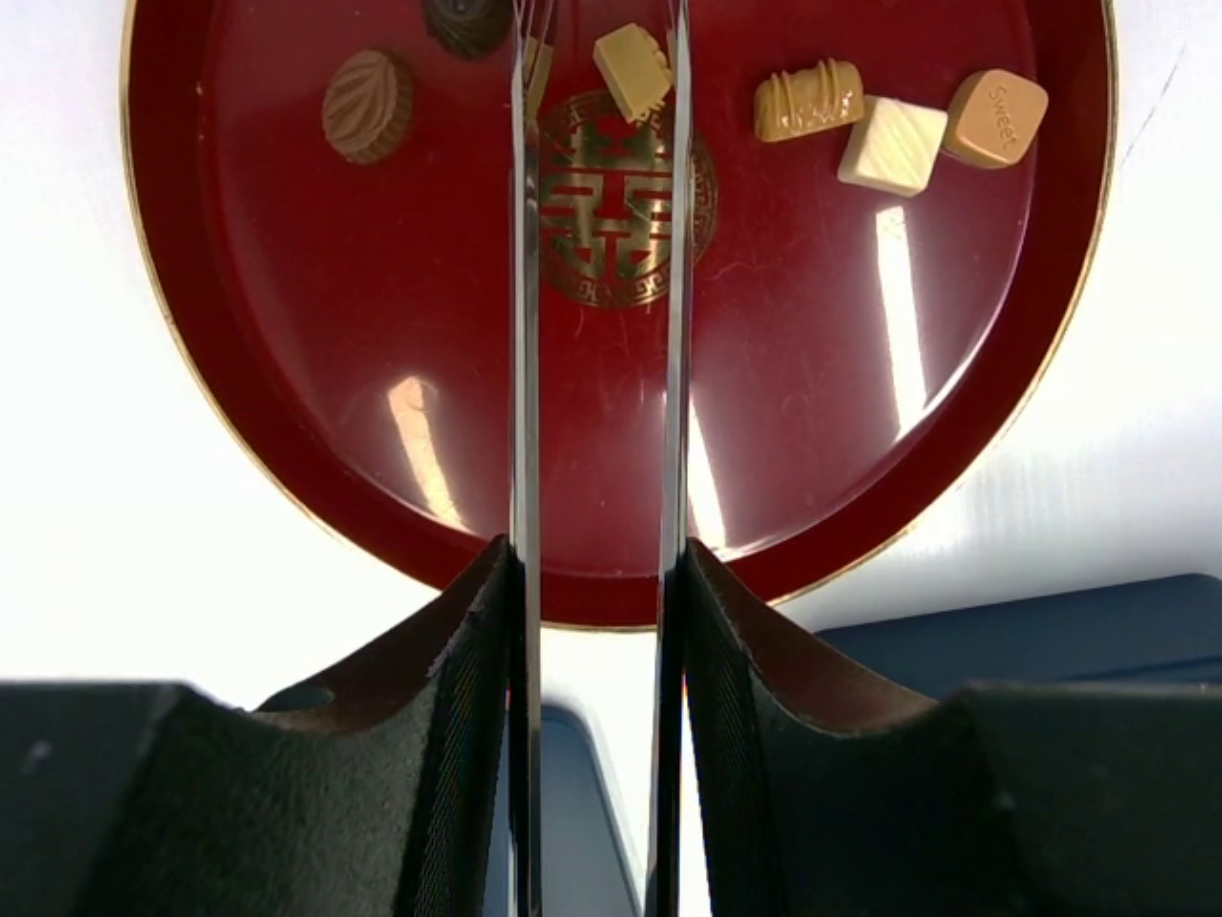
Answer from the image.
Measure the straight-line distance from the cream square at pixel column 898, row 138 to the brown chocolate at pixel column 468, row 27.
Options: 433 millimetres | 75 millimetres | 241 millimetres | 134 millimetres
134 millimetres
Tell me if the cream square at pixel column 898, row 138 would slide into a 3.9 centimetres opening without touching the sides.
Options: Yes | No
Yes
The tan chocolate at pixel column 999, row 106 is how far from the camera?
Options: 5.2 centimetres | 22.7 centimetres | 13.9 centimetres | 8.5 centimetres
22.7 centimetres
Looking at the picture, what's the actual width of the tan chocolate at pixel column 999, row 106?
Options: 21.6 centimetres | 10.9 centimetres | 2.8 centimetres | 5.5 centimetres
2.8 centimetres
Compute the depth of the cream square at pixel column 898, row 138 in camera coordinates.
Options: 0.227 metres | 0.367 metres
0.227 metres
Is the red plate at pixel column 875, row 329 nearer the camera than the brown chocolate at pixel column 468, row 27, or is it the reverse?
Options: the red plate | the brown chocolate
the brown chocolate
